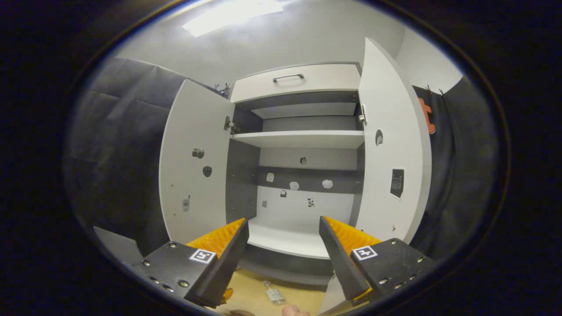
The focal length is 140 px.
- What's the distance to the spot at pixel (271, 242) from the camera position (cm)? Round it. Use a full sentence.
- The z-distance from the camera to the spot at pixel (271, 242) is 51 cm.
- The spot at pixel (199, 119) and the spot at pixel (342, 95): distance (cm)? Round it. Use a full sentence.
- The direct distance between the spot at pixel (199, 119) and the spot at pixel (342, 95) works out to 44 cm.
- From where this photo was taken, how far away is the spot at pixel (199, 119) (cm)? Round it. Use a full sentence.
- The camera sees the spot at pixel (199, 119) at a depth of 33 cm.
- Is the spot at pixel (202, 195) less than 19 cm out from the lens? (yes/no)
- No.
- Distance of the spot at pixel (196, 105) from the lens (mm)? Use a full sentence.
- From the viewpoint of this photo, the spot at pixel (196, 105) is 307 mm away.
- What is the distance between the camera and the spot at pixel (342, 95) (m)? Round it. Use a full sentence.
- Seen from the camera, the spot at pixel (342, 95) lies at a depth of 0.38 m.
